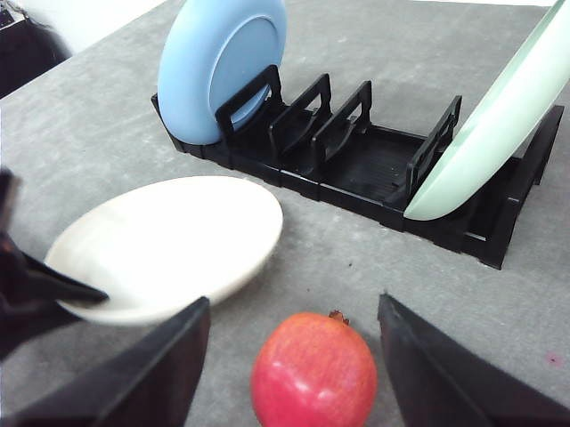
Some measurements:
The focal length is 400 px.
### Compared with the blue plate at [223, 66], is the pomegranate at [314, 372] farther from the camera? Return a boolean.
False

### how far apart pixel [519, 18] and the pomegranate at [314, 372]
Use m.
The distance is about 0.596 metres.

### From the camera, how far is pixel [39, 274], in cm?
27.1 centimetres from the camera.

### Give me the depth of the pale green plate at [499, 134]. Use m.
Approximately 0.224 metres.

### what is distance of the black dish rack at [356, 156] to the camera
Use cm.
It's 43.9 centimetres away.

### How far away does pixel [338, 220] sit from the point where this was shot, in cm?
It's 39.1 centimetres away.

